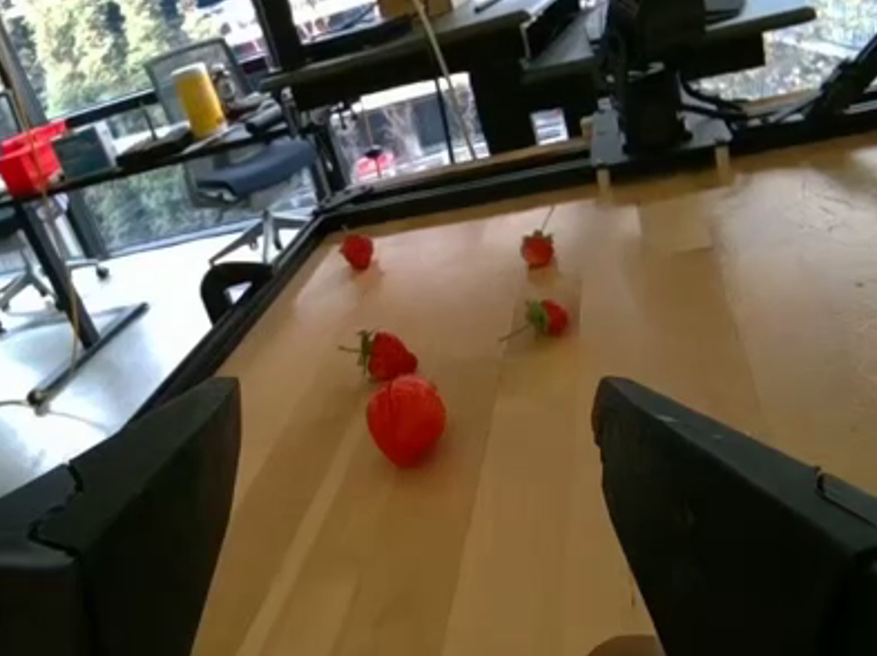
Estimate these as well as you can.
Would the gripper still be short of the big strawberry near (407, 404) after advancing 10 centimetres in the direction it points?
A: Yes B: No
A

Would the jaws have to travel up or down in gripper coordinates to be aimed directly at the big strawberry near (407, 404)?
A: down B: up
A

